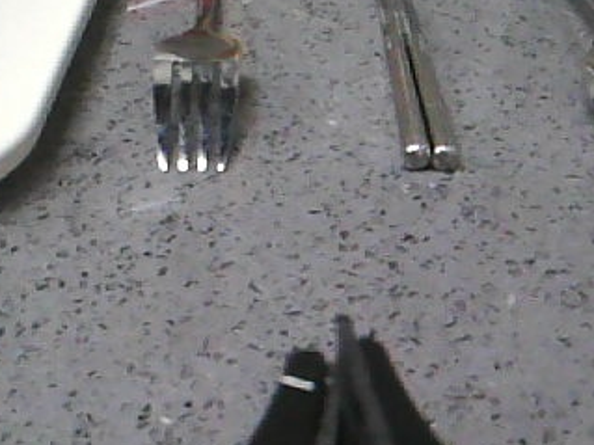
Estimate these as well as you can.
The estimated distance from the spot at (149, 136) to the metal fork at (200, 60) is 2.4cm.
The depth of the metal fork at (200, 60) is 24.2cm.
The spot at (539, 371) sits 18.4cm from the camera.
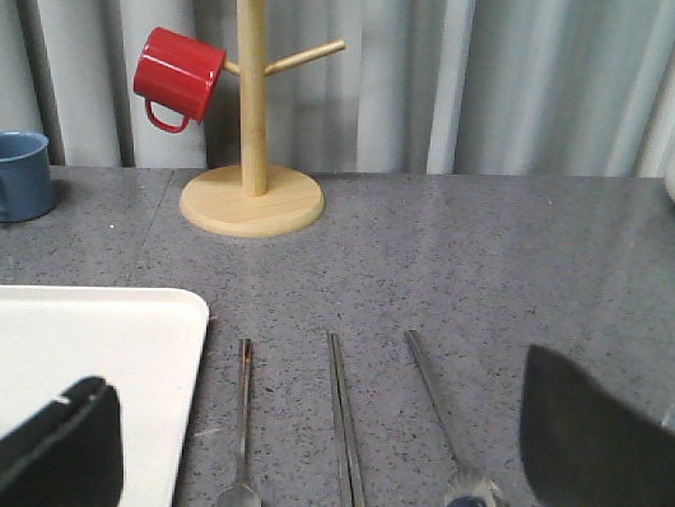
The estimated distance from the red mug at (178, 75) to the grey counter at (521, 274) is 35.4cm.
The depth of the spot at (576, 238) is 62.7cm.
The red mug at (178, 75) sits 55.9cm from the camera.
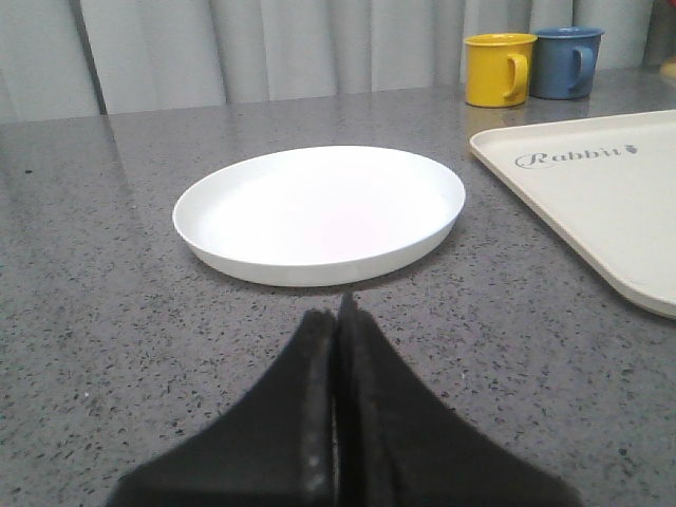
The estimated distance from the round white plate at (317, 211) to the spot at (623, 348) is 20.4cm.
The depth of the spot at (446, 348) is 22.2cm.
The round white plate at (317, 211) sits 35.9cm from the camera.
